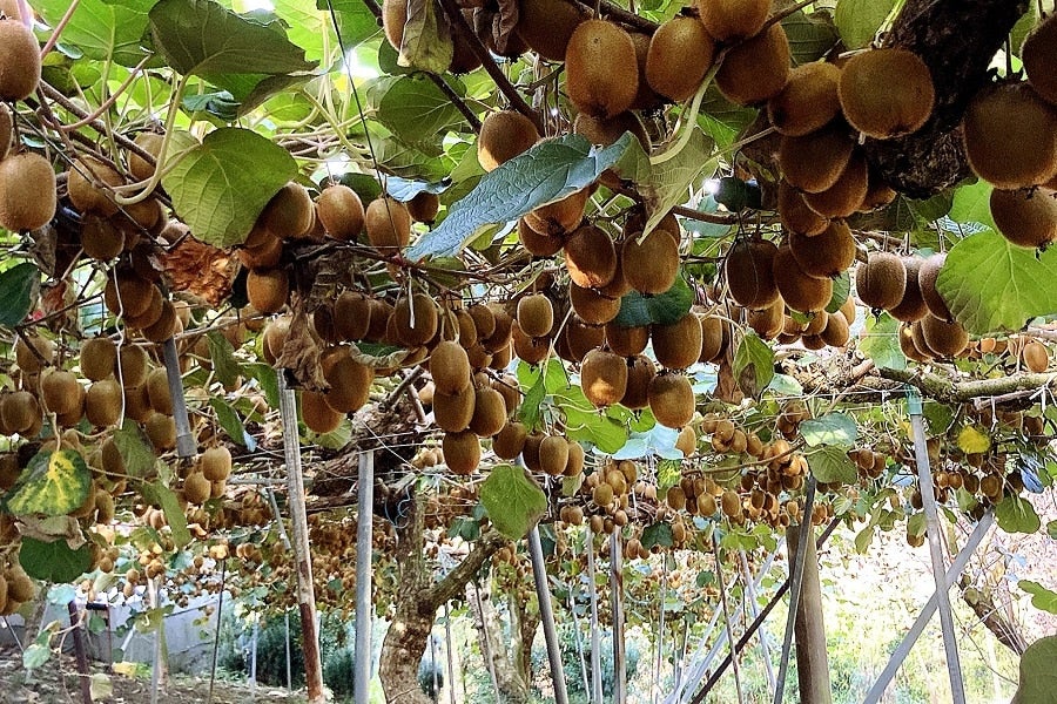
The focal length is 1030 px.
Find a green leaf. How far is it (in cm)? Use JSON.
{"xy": [520, 190], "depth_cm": 66.6}
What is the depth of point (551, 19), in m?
0.681
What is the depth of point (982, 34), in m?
0.613
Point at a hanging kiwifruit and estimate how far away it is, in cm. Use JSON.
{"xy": [601, 68], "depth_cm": 65.9}
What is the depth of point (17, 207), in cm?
85.5
